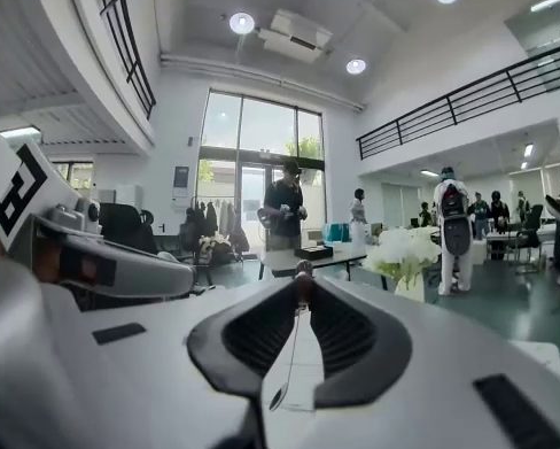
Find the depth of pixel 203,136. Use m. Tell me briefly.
Approximately 3.89 m.
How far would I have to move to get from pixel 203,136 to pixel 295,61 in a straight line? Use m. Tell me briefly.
Around 3.51 m, point to point.
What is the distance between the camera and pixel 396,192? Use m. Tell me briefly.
Roughly 5.72 m.
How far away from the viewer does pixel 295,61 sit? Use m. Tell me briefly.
It's roughly 3.79 m from the lens.
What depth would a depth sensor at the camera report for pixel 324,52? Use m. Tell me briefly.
The camera is 3.46 m from pixel 324,52.
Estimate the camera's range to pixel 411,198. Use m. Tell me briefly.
5.92 m or so.
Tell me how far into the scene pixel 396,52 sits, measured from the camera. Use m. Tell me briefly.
Close to 2.77 m.
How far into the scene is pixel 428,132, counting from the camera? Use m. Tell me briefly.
2.82 m.
